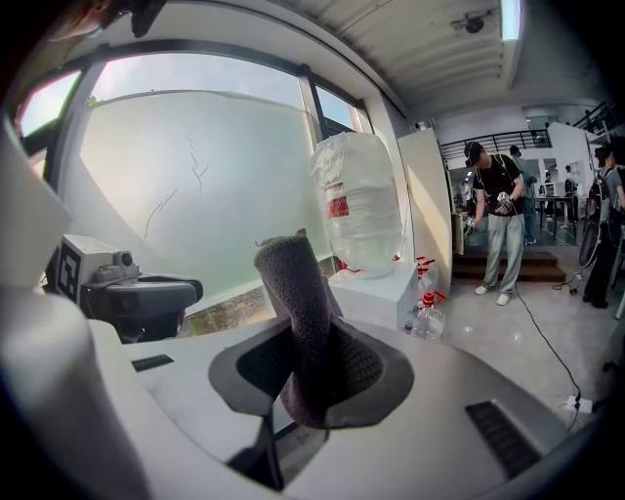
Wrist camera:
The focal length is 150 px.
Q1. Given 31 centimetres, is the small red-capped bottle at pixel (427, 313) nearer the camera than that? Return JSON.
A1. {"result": false}

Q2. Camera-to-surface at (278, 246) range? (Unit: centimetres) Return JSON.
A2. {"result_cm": 9.3}

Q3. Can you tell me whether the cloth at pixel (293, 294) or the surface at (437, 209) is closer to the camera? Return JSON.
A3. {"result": "cloth at pixel (293, 294)"}

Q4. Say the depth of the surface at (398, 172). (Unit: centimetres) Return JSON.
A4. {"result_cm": 140.8}

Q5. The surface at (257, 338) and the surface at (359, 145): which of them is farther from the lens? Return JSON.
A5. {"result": "surface at (359, 145)"}

